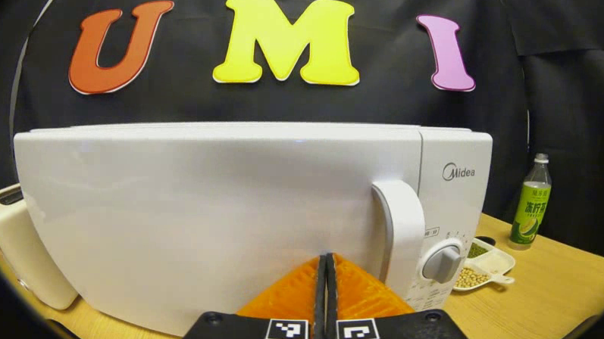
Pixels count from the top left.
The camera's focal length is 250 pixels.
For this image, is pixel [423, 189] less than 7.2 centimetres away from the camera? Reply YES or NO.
NO
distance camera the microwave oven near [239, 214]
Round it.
13 centimetres
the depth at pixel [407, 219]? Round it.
11 centimetres
